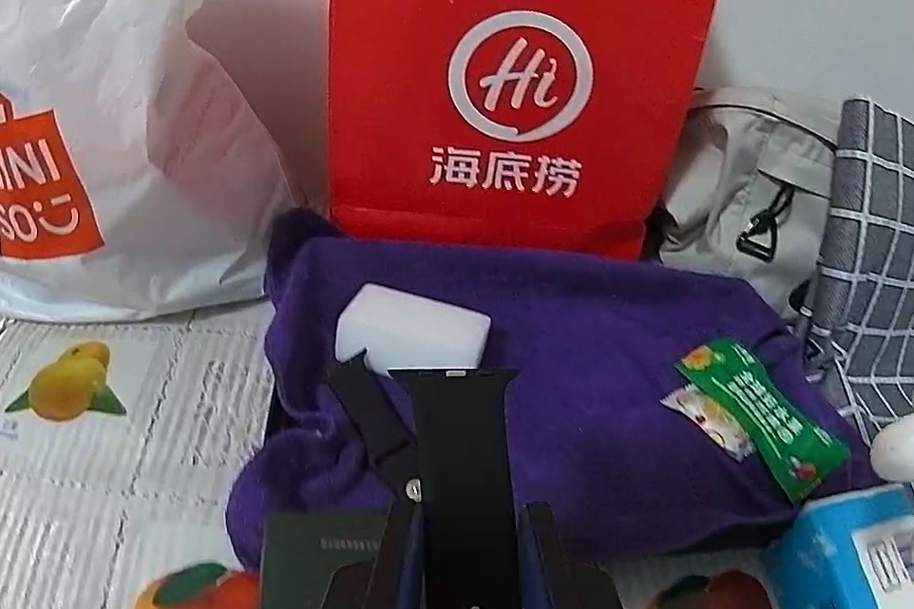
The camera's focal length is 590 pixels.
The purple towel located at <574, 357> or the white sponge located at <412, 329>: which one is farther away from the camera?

the purple towel

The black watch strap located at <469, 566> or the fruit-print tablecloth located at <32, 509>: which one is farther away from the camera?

the fruit-print tablecloth

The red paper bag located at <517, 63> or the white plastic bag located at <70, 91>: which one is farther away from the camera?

the red paper bag

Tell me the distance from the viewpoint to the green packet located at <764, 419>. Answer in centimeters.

33.3 centimeters

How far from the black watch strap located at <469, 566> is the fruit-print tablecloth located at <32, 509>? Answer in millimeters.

271 millimeters

